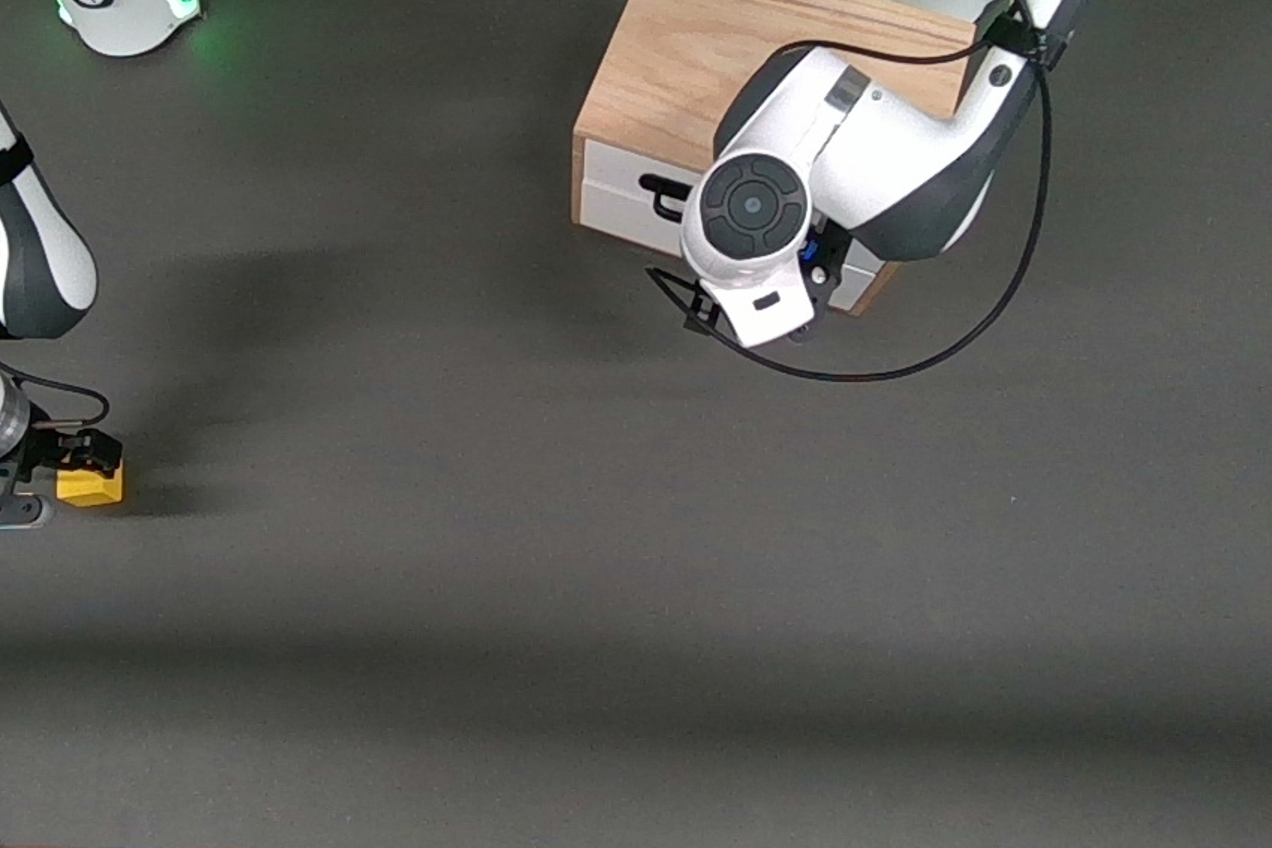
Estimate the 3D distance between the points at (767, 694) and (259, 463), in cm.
58.0
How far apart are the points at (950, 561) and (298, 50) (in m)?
0.973
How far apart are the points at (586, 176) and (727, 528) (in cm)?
39.9
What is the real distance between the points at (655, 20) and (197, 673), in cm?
81.6
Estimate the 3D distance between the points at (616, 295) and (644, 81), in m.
0.256
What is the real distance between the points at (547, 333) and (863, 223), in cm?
48.5
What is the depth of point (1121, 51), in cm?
120.8
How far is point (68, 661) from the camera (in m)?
1.000
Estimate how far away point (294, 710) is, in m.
0.983
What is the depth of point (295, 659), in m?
0.999
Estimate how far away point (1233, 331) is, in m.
1.075
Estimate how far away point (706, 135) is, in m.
0.952
